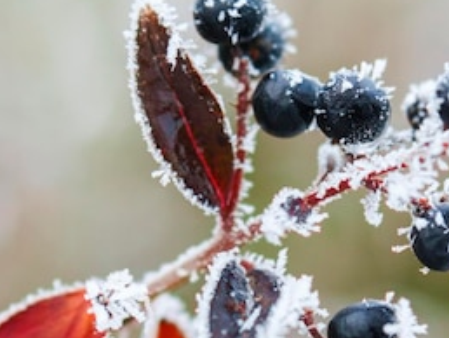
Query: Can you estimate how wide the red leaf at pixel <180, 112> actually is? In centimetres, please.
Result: 0.8 cm
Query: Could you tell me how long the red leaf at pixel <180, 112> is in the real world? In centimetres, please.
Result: 2.3 cm
